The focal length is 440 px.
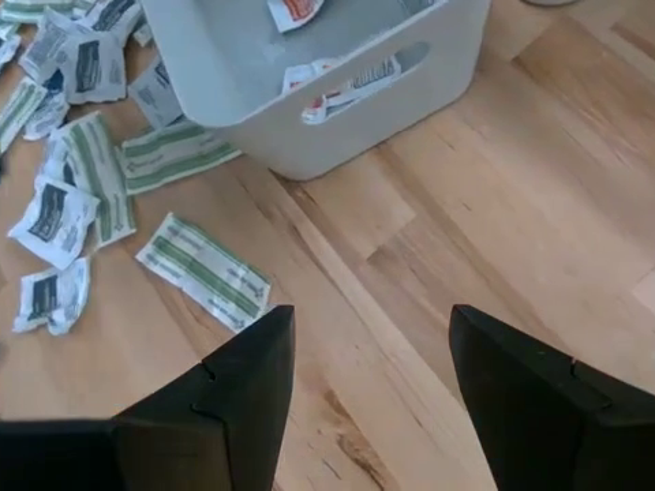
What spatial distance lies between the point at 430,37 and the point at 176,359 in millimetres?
201

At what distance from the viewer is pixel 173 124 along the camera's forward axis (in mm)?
273

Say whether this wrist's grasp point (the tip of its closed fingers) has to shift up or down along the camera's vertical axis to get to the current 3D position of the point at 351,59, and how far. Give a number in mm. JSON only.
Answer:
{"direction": "up", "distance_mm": 85}

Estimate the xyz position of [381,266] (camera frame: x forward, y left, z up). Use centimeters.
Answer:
(22.1, -2.7, -1.1)

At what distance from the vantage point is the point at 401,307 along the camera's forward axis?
0.699ft

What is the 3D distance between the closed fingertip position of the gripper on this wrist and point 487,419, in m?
0.034

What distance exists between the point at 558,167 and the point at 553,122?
2.4 centimetres

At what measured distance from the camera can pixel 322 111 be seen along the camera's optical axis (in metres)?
0.244

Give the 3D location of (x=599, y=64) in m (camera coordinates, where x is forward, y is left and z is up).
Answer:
(0.211, -0.133, 0.089)

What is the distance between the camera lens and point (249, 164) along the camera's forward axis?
0.257 meters

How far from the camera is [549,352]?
0.077 meters

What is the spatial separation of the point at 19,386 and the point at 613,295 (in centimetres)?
32.7

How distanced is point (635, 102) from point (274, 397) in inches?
8.56

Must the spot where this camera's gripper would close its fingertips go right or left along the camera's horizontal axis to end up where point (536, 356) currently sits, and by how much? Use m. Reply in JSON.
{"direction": "right", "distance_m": 0.023}

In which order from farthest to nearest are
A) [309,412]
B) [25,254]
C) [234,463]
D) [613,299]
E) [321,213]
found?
[25,254] → [321,213] → [309,412] → [613,299] → [234,463]

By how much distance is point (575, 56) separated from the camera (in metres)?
0.216

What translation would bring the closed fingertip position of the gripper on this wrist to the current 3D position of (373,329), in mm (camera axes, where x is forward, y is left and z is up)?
(106, -9, -22)

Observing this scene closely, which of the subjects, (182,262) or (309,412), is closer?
(309,412)

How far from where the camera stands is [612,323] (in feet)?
0.608

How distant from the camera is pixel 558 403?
0.203 ft

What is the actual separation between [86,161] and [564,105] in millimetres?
280

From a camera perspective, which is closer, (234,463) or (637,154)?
(234,463)

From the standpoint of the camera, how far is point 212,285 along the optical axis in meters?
0.244

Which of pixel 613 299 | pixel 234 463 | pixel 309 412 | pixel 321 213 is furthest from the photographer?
pixel 321 213

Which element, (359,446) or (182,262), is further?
(182,262)

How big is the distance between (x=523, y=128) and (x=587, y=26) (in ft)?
0.206

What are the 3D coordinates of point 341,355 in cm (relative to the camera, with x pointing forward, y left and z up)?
(21.6, -0.7, -5.4)
